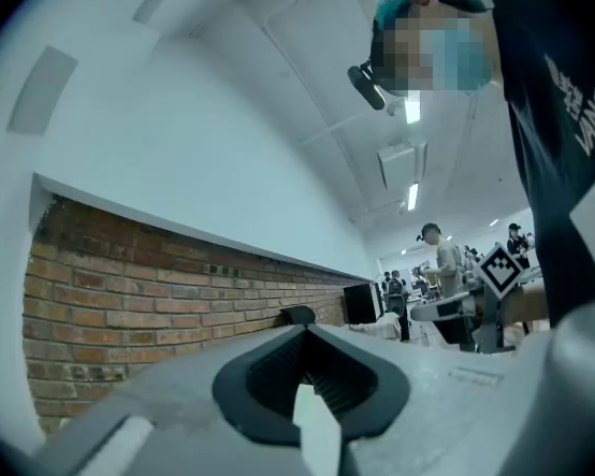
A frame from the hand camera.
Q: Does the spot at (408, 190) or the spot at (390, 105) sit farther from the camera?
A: The spot at (408, 190).
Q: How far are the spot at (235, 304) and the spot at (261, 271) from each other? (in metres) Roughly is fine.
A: 0.3 metres.
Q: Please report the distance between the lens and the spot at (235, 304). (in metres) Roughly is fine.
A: 0.8 metres.
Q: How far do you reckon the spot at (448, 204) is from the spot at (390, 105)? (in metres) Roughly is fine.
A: 4.3 metres.
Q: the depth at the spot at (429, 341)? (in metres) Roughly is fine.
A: 2.2 metres.
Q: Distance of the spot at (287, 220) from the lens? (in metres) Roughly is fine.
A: 1.2 metres.
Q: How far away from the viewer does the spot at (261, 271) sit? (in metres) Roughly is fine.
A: 1.0 metres.
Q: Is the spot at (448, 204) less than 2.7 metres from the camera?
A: Nope.
